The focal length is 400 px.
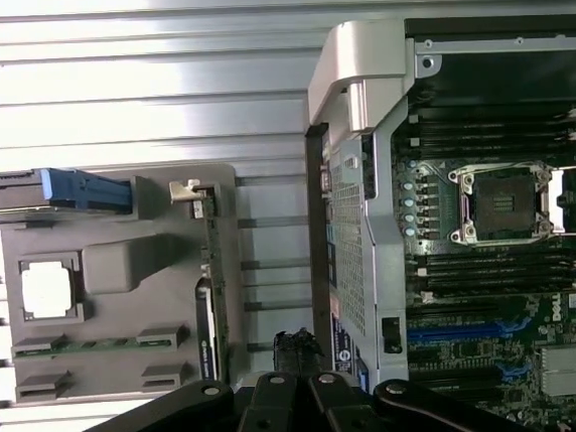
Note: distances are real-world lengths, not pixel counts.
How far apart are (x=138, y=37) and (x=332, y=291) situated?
0.968ft

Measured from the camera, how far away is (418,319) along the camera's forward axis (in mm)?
364

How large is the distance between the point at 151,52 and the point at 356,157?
0.824ft

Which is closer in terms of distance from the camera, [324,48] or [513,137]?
[324,48]

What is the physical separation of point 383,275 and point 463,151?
0.210 m

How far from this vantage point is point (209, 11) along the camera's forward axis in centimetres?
37.4

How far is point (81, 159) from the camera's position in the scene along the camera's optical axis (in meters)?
0.368

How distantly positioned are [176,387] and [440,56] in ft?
1.061

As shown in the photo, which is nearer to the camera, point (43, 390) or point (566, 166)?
point (43, 390)

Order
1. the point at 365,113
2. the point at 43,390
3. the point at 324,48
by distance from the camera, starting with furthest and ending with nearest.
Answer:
the point at 43,390
the point at 324,48
the point at 365,113

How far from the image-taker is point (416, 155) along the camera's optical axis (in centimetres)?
36.1

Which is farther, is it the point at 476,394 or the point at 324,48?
the point at 476,394

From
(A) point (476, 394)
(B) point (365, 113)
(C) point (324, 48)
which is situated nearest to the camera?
(B) point (365, 113)

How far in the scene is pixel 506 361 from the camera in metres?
0.370

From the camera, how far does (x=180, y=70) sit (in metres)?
0.372

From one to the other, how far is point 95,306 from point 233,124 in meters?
0.213

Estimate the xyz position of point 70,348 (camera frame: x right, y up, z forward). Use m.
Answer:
(-0.193, -0.118, 0.342)

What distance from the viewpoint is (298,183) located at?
0.378 m

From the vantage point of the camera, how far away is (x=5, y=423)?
36.3 cm

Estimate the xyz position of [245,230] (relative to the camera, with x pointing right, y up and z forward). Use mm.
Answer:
(-41, -14, 375)

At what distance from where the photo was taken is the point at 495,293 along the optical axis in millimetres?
364

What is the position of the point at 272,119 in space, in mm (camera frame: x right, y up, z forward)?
(-15, 91, 376)

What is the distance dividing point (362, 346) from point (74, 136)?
0.317 m
